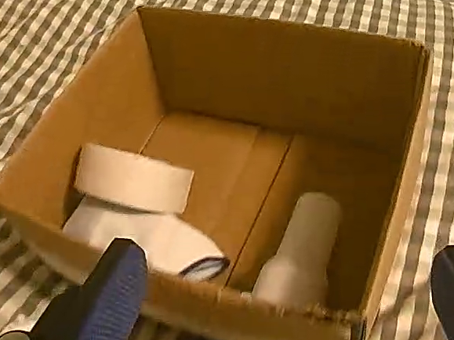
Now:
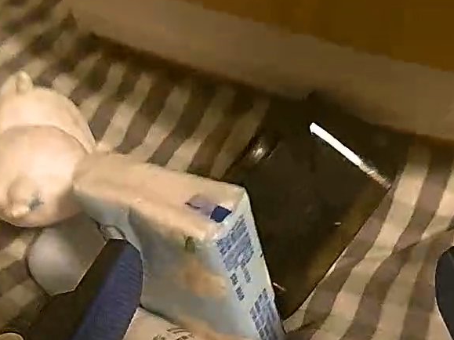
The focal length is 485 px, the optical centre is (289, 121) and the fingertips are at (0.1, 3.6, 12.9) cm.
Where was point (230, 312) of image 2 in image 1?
out of view
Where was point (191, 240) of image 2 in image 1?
out of view
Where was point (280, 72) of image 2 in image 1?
[178, 323]
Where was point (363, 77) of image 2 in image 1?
[224, 335]
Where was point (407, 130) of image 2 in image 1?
out of view
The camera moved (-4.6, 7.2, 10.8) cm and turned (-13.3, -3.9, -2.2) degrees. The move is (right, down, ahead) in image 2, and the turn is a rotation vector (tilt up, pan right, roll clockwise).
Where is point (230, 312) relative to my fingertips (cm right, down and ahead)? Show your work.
Same point in image 1: out of view, so can't triangulate
Depth ≈ 12.7 cm
Right of the camera ≈ -1.6 cm
Down from the camera ≈ 5.3 cm
Offset = (right, down, depth) − fingertips = (-1.6, 5.3, 12.7) − (0.1, 3.6, 12.9) = (-1.7, 1.7, -0.2) cm
Between the fingers? maybe
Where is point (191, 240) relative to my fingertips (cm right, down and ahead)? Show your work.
Same point in image 1: out of view, so can't triangulate
Depth ≈ 11.1 cm
Right of the camera = (x − centre x) × depth ÷ focal length = (191 − 289) × 11.1 ÷ 485 = -2.2 cm
Down from the camera = (y − centre y) × depth ÷ focal length = (240 − 121) × 11.1 ÷ 485 = 2.7 cm
Offset = (right, down, depth) − fingertips = (-2.2, 2.7, 11.1) − (0.1, 3.6, 12.9) = (-2.3, -0.9, -1.8) cm
Between the fingers? maybe
